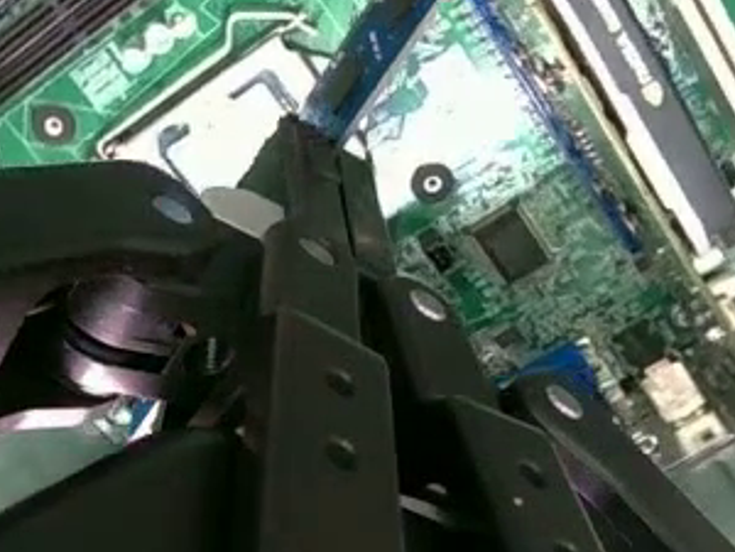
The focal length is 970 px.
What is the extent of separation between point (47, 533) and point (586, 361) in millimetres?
251

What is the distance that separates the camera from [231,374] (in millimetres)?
103

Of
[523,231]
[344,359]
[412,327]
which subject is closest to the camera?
[344,359]

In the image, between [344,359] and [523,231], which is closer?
[344,359]

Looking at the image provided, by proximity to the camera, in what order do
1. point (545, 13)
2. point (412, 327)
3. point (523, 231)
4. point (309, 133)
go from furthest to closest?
point (523, 231) → point (545, 13) → point (309, 133) → point (412, 327)

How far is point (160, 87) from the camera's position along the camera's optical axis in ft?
0.836

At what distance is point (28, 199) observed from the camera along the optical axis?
0.098m

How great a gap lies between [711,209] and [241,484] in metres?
0.156

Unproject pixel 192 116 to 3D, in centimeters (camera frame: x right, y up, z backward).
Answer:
(-4.7, 4.3, -25.5)

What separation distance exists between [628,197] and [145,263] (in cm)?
14.5

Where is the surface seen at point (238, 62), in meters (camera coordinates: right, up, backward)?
(-0.034, 0.056, -0.252)

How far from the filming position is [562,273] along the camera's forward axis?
0.293 meters

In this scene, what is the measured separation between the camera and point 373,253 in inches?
5.60

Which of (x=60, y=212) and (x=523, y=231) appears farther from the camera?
(x=523, y=231)

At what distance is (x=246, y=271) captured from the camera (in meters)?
0.121

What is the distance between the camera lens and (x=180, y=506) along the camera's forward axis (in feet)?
0.257

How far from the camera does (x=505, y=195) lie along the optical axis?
0.922ft

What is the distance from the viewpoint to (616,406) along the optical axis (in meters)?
0.301

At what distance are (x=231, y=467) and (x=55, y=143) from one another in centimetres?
19.5

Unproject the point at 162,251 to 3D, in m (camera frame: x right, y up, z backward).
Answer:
(-0.023, 0.003, -0.106)

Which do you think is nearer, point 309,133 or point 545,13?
point 309,133

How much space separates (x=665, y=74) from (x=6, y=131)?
0.167 m
